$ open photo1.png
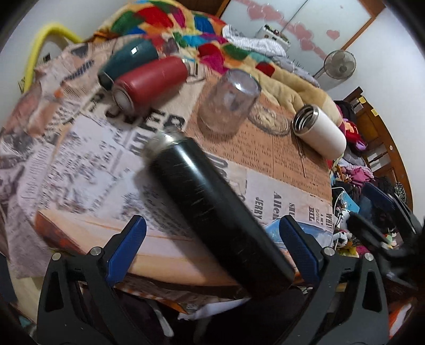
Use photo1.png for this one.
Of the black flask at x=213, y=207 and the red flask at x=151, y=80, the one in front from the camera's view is the black flask.
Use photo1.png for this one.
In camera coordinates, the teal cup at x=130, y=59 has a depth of 17 centimetres.
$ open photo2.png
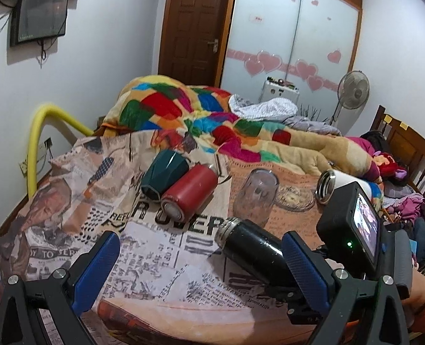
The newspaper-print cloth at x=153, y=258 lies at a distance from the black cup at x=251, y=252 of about 15 centimetres.
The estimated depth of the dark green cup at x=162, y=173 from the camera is 33 centimetres.
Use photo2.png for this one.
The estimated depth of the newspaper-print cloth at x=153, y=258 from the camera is 26 centimetres.
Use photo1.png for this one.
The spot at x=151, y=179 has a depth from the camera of 18 centimetres.
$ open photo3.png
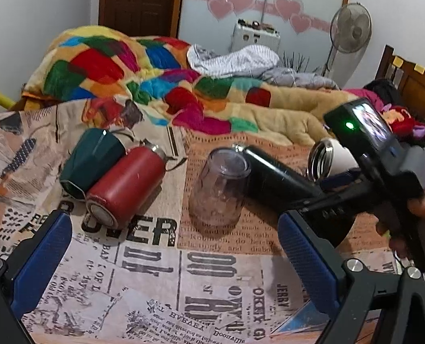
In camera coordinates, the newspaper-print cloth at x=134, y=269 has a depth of 25 centimetres.
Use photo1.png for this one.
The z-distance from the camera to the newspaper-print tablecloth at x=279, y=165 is 27 centimetres.
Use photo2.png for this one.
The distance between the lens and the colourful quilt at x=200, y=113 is 93 centimetres.
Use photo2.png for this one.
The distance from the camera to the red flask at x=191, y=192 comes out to 31 centimetres.
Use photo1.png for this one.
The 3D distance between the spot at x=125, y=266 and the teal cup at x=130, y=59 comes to 24 centimetres.
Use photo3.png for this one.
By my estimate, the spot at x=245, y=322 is 23 centimetres from the camera.
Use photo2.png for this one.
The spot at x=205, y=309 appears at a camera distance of 21 centimetres.
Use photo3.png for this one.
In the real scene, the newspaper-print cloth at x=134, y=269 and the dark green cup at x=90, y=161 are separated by 14 centimetres, point to point.
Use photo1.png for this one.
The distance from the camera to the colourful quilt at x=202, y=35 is 58 centimetres.
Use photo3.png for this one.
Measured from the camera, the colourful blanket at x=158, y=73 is 84 centimetres away.
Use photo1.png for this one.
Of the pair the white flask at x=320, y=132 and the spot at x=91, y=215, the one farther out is the white flask at x=320, y=132.
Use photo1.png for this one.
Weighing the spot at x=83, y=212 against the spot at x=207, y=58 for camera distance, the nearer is the spot at x=83, y=212.
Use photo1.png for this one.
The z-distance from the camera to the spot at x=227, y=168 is 23 centimetres.
